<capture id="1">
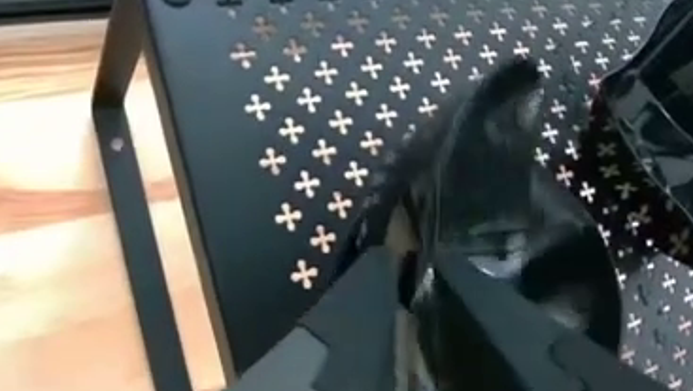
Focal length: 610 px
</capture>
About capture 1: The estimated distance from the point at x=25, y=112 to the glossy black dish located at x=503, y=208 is 224mm.
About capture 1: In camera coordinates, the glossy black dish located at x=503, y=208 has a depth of 160mm.
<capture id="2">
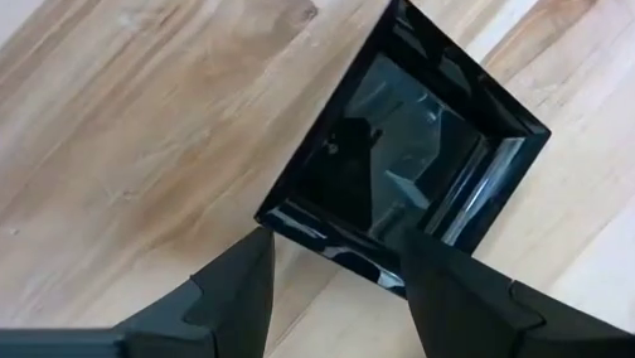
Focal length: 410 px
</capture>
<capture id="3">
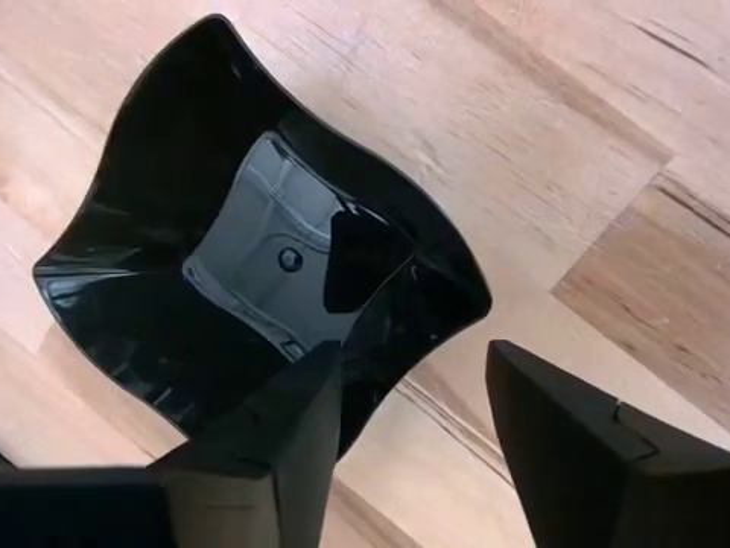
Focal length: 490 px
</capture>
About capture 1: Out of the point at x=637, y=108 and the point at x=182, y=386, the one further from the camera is the point at x=182, y=386.
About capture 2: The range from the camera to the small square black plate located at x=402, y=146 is 114mm.
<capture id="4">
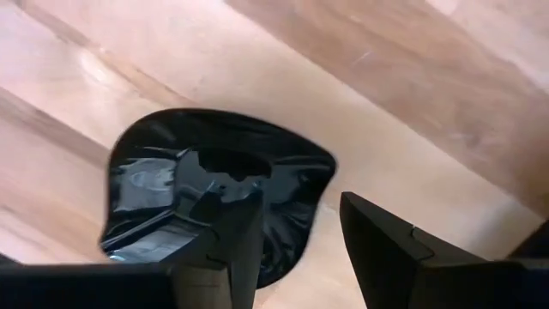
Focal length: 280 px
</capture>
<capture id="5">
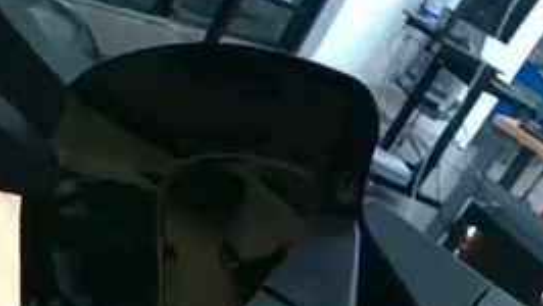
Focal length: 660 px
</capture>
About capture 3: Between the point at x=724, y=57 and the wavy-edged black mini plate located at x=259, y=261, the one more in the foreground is the point at x=724, y=57.
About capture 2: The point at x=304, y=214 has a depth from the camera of 104mm.
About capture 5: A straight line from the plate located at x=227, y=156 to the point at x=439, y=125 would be 3952mm long.
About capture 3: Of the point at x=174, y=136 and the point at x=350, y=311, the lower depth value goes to the point at x=174, y=136.
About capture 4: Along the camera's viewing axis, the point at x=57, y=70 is 130mm out.
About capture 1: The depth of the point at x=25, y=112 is 278mm.
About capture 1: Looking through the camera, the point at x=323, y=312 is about 79mm away.
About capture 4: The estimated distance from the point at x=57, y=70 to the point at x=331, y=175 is 139mm.
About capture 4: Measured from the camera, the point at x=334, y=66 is 124mm away.
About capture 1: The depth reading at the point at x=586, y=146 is 222mm.
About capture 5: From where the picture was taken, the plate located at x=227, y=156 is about 129mm away.
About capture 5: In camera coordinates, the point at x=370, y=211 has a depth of 100mm.
